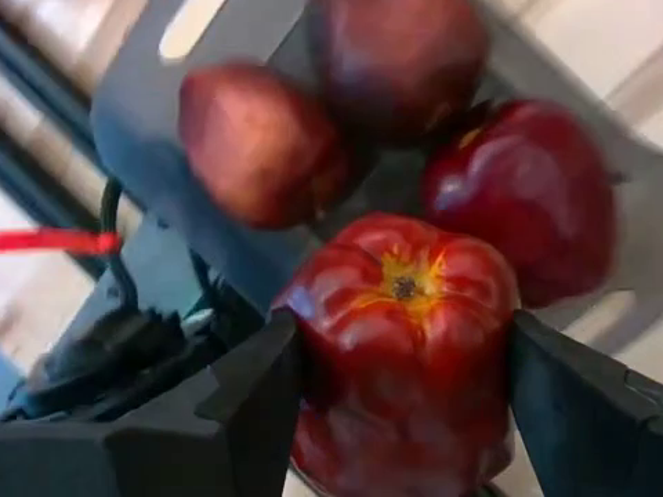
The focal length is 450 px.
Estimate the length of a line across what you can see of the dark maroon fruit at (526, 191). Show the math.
Real size ~ 7.4 cm
Edge pixels: (465, 135), (611, 268)
Apparent size = sqrt((611 - 465)**2 + (268 - 135)**2) = 197 px
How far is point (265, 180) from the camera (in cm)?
16.6
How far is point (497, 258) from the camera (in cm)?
10.3
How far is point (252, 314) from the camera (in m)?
0.21
